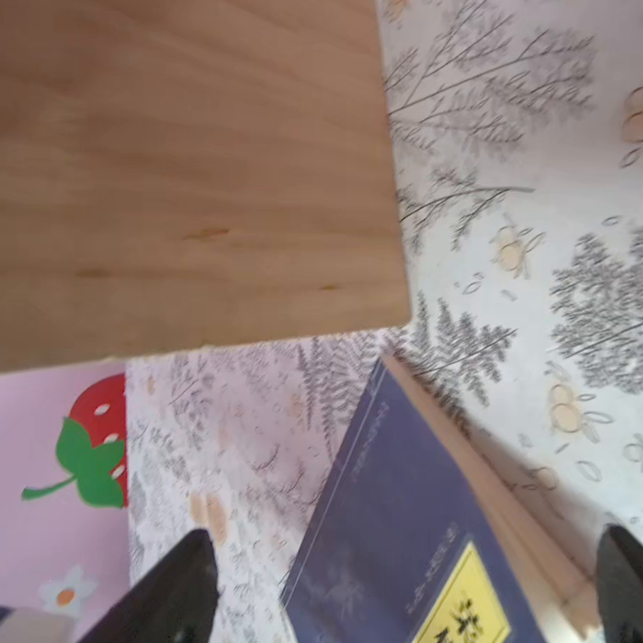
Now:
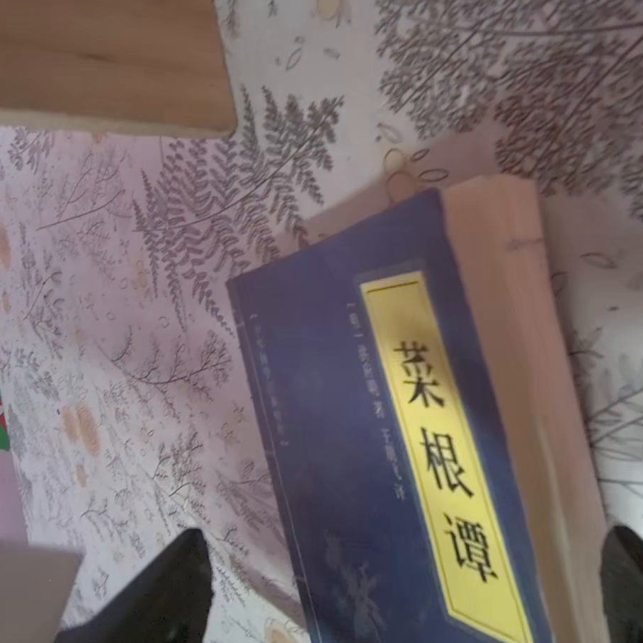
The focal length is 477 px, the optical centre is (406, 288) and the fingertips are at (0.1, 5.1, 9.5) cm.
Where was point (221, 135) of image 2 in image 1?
[397, 326]
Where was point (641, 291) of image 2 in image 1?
out of view
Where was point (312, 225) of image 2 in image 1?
[474, 420]
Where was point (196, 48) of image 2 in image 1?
[390, 264]
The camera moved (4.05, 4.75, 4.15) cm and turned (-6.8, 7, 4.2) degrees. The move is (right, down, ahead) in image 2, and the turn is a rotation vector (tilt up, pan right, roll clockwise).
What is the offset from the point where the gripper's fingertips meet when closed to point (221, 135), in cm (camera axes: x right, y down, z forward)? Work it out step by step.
Match in image 1: (397, 326)
Lens distortion: small, but non-square pixels can throw off triangulation
Estimated depth ≈ 18.9 cm
Right of the camera ≈ -7.3 cm
Down from the camera ≈ -5.7 cm
From the fingertips = (right, down, depth) − fingertips = (-7.3, -5.7, 18.9) − (0.1, 5.1, 9.5) = (-7.4, -10.8, 9.4) cm
Would the fingertips close on that exact spot? no
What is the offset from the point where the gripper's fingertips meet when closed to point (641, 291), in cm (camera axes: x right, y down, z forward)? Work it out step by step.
Match in image 1: out of view, so can't triangulate
Estimated depth ≈ 10.7 cm
Right of the camera = (x − centre x) × depth ÷ focal length = (641 − 406) × 10.7 ÷ 477 = 5.3 cm
Down from the camera = (y − centre y) × depth ÷ focal length = (291 − 288) × 10.7 ÷ 477 = 0.1 cm
From the fingertips = (right, down, depth) − fingertips = (5.3, 0.1, 10.7) − (0.1, 5.1, 9.5) = (5.2, -5.0, 1.2) cm
Would the fingertips close on that exact spot? no
